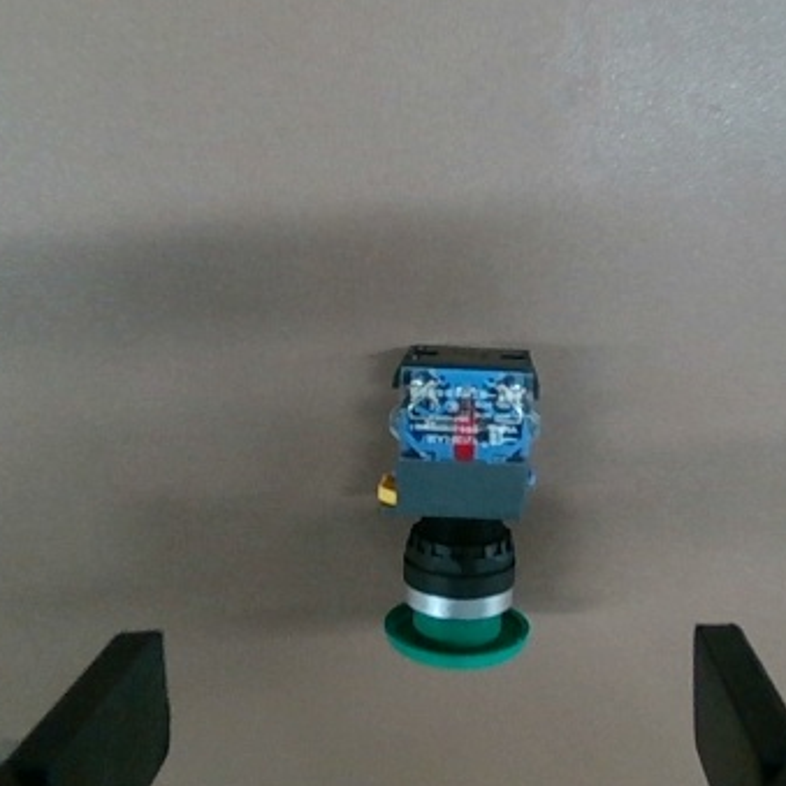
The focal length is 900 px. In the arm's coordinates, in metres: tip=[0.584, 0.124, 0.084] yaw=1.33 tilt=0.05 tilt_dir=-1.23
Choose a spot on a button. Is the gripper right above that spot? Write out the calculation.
Button: at (462, 464)
Going straight down, the gripper lands at: (453, 527)
Error right in the picture ≈ 0.002 m
Error up in the picture ≈ 0.017 m
Picture right, in the arm's axes = (cos(yaw), sin(yaw)) = (cos(1.33), sin(1.33)) = (0.238, 0.971)
Picture up, in the arm's axes = (-sin(yaw), cos(yaw)) = (-0.971, 0.238)
Move = error right · picture right + error up · picture up = 0.002 · (0.238, 0.971) + 0.017 · (-0.971, 0.238) = (-0.016, 0.006) m
Goal = tip + move = (0.584, 0.124) + (-0.016, 0.006) = (0.568, 0.130) m
Length of the move = √((-0.016)² + 0.006²) = 0.017 m
Lined up (within 0.02 m)? 0.017 < 0.02, so yes
